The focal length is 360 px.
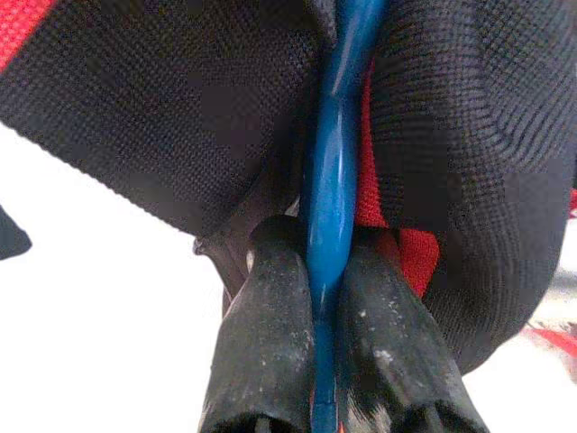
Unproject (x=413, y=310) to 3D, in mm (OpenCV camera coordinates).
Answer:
(21, 16, 61)

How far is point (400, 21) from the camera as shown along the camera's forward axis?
61 millimetres

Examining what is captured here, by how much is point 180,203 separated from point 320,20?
0.141 ft

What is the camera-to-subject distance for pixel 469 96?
0.06 meters

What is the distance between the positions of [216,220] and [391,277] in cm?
3.9

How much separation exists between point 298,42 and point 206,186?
0.03 metres

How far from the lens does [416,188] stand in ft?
0.23

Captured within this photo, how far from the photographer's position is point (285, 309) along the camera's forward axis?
6.1 cm

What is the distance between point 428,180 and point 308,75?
3.0 cm

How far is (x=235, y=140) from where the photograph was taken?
7.2 cm

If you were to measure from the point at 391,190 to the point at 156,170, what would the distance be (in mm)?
47

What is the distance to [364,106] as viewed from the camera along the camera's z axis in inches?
2.72

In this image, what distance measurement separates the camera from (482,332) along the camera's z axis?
0.09 meters

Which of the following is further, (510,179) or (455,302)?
(455,302)

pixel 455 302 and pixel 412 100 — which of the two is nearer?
pixel 412 100

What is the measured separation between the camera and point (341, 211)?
72mm

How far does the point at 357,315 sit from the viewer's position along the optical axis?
62 mm

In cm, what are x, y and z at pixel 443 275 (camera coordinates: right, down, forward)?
(3.6, 1.3, 8.3)

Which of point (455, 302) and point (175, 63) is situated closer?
point (175, 63)

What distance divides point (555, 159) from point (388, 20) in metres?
0.04

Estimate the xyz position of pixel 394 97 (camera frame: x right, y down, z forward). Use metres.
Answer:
(0.019, -0.021, 0.064)
